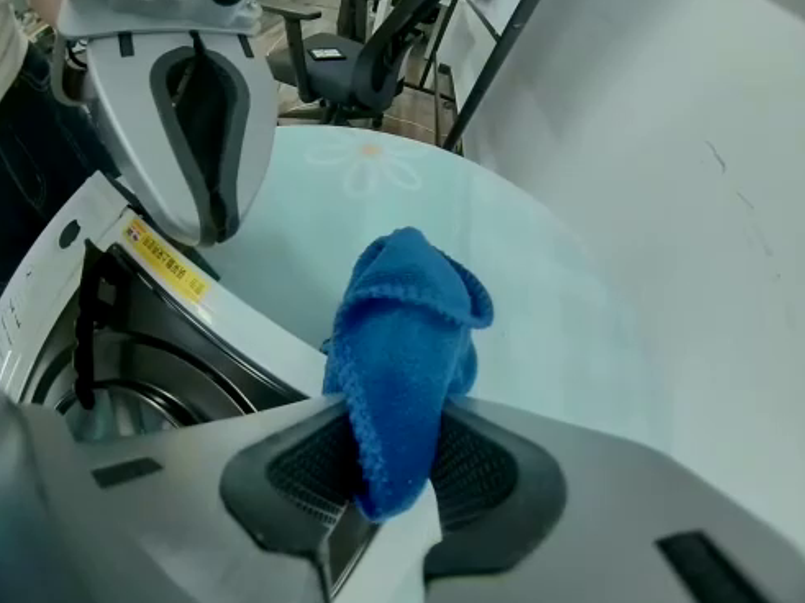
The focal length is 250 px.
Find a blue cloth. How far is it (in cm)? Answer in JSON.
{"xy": [399, 348], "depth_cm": 8.3}
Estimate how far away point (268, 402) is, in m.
0.097
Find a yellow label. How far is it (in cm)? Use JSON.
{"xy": [184, 281], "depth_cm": 10.7}
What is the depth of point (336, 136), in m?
0.291
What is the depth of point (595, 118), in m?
0.513
